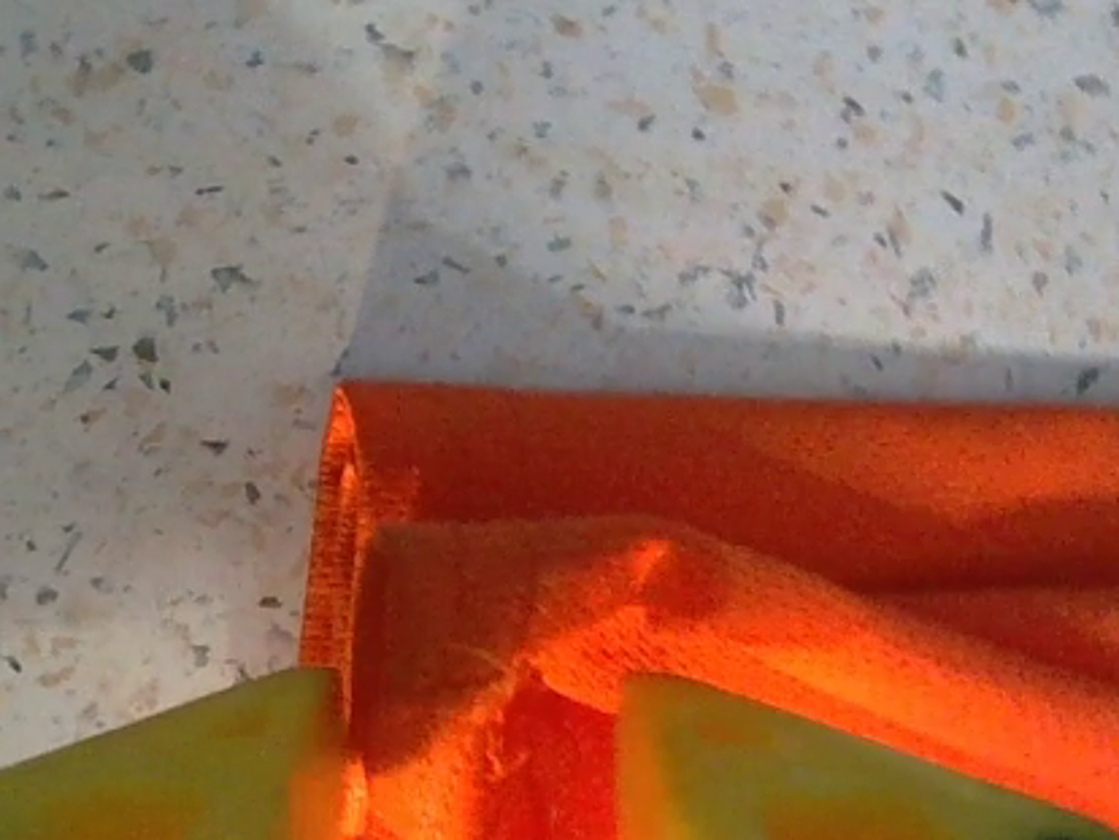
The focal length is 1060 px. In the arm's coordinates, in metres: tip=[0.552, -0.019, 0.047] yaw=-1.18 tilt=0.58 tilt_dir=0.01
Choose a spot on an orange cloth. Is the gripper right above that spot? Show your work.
Orange cloth: pixel (1052, 603)
Spot straight below the gripper: (476, 730)
Gap right in the image ≈ 0.071 m
Gap up in the image ≈ 0.007 m
Image right, in the arm's axes = (cos(yaw), sin(yaw)) = (cos(-1.18), sin(-1.18)) = (0.381, -0.925)
Image up, in the arm's axes = (-sin(yaw), cos(yaw)) = (0.925, 0.381)
Move = gap right × image right + gap up × image up = 0.071 × (0.381, -0.925) + 0.007 × (0.925, 0.381) = (0.034, -0.063) m
New position = tip + move = (0.552, -0.019) + (0.034, -0.063) = (0.586, -0.082) m
Distance to move = √(0.034² + (-0.063)²) = 0.072 m
Lined up (within 0.02 m)? 0.072 ≥ 0.02, so no
